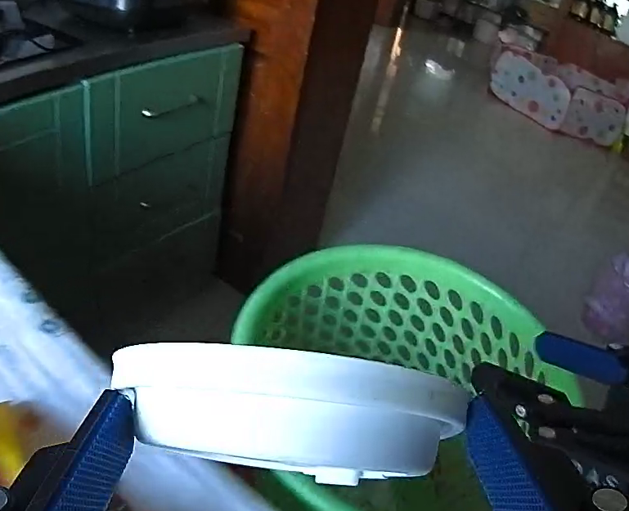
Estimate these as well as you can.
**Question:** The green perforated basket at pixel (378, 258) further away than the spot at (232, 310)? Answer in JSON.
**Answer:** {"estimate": false}

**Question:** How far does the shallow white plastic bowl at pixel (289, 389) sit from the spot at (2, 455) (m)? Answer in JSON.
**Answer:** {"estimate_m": 0.171}

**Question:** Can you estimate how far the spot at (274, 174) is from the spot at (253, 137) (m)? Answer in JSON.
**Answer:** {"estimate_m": 0.101}

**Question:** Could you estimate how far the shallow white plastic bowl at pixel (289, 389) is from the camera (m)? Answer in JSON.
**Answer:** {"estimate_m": 0.093}

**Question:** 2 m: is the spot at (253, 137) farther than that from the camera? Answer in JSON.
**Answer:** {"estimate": false}

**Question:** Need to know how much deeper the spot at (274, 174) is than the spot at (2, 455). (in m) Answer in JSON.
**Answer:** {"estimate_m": 1.005}

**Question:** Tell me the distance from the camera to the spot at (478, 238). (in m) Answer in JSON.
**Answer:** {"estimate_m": 1.970}

